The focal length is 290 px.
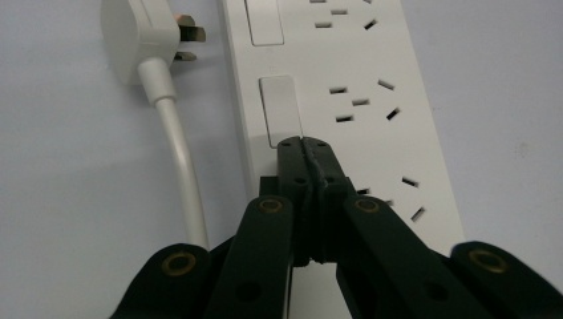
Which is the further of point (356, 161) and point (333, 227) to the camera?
point (356, 161)

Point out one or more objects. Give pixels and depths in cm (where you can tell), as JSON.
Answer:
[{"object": "strip", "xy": [359, 73], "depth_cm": 12.8}, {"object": "white cord", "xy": [179, 153]}, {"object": "white plug", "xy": [142, 33], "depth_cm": 10.1}]

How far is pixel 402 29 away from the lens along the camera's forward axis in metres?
0.137

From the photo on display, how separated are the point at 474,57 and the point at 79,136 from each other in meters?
0.218

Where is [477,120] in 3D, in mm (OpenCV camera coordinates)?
(114, -23, 166)

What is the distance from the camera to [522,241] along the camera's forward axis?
0.514 ft

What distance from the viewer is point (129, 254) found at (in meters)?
0.119

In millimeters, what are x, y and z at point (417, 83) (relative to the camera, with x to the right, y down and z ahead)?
(63, -36, 133)

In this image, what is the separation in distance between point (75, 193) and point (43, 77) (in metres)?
0.054

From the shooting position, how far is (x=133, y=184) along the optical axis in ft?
0.408

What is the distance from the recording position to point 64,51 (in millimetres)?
129

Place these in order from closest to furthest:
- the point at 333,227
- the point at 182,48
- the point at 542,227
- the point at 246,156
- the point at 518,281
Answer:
the point at 518,281 < the point at 333,227 < the point at 246,156 < the point at 182,48 < the point at 542,227

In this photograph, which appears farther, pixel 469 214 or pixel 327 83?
pixel 469 214

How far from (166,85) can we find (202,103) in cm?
2.9

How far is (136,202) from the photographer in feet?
0.404

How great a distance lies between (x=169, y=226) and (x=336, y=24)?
11.6 centimetres

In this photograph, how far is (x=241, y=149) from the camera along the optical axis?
0.423 ft

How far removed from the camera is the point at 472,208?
0.506ft
